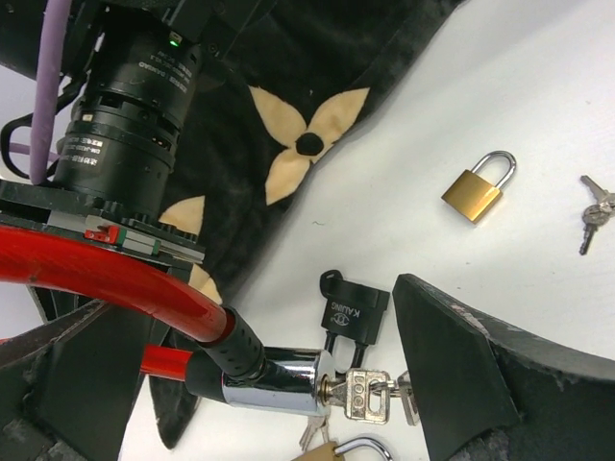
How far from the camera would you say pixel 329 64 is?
15.96 inches

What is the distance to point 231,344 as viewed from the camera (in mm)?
134

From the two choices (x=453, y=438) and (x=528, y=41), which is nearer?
(x=453, y=438)

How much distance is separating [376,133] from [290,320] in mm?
216

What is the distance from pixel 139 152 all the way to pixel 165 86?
0.125 ft

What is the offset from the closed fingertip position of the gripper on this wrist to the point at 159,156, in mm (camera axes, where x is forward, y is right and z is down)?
(67, -66, -59)

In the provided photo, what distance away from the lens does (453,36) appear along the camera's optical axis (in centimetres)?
41.1

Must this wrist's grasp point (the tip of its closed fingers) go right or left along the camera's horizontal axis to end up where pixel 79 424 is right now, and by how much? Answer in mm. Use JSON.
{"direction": "left", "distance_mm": 40}

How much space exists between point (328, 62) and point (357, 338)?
0.853ft

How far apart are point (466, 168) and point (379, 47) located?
14.8 cm

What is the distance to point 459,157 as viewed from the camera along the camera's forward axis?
367 mm

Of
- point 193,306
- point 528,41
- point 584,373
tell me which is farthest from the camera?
point 528,41

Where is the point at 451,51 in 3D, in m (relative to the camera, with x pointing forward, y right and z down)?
(0.406, 0.137, -0.172)

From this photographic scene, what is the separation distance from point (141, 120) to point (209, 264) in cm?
25.9

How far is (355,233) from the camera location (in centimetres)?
41.8

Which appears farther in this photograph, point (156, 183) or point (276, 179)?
point (276, 179)

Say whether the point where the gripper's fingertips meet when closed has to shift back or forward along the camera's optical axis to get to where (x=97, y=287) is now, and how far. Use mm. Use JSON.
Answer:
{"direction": "back", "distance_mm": 51}

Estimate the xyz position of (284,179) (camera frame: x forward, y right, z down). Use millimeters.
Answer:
(460, -26, -57)

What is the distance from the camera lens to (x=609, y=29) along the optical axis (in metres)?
0.317

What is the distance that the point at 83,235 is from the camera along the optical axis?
7.09 inches

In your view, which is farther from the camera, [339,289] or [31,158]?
[339,289]

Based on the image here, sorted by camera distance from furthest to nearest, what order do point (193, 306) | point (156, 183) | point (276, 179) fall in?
point (276, 179), point (156, 183), point (193, 306)

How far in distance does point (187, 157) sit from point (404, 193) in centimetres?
21.4

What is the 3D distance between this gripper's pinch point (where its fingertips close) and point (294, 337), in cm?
29.5

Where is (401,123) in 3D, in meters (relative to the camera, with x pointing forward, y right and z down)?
(0.421, 0.092, -0.107)

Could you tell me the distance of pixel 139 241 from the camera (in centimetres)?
18.7

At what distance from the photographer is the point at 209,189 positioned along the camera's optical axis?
423 millimetres
